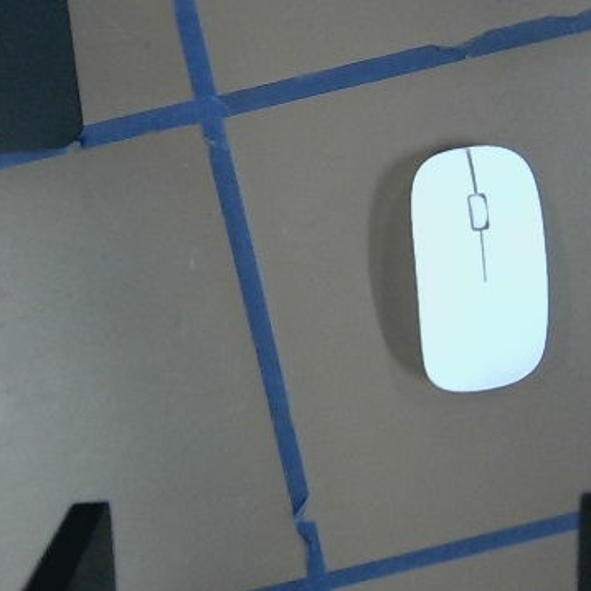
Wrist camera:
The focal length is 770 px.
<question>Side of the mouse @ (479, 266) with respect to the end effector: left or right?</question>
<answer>right</answer>
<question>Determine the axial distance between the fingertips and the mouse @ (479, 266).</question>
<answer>175 mm</answer>
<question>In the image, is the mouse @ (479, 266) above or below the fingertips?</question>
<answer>above</answer>
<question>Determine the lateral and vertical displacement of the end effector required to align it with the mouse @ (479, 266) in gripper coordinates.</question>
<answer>right 71 mm; up 28 mm</answer>
